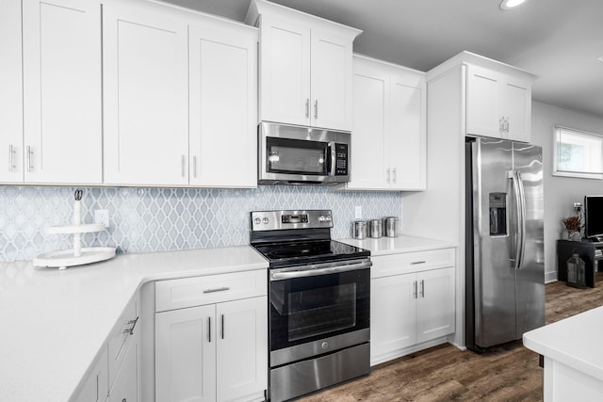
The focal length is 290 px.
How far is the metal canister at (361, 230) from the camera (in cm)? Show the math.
Edges: (360, 219), (360, 239)
True size: about 18.6 cm
Size in pixels = 239 - 219 = 20 px
Depth = focal length * true size / size in pixels = 290 * 18.6 / 20 = 269.7 cm
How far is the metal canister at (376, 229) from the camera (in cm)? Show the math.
Edges: (375, 218), (375, 238)
True size: about 19.0 cm
Size in pixels = 238 - 218 = 20 px
Depth = focal length * true size / size in pixels = 290 * 19.0 / 20 = 275.5 cm
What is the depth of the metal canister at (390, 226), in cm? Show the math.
Edges: (390, 216), (390, 237)
True size: about 21.7 cm
Size in pixels = 237 - 216 = 21 px
Depth = focal length * true size / size in pixels = 290 * 21.7 / 21 = 299.7 cm
